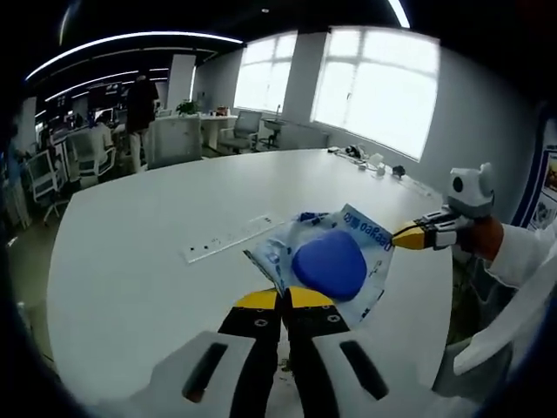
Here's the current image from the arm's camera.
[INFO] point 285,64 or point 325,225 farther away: point 285,64
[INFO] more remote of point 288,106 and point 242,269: point 288,106
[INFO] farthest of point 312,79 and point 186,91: point 186,91
